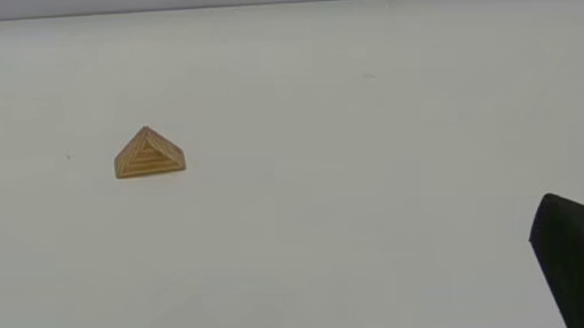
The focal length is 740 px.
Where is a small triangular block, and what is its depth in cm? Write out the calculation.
Location: (148, 157)
Endpoints: (117, 155), (175, 146)
Apparent size = √((175 − 117)² + (155 − 146)²) = 59 px
Actual size ≈ 4.1 cm
Depth = focal length × actual size / apparent size = 740 × 4.1 / 59 = 51.4 cm
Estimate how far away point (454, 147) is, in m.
0.508
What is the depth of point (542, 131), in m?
0.517
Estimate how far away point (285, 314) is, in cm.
39.7
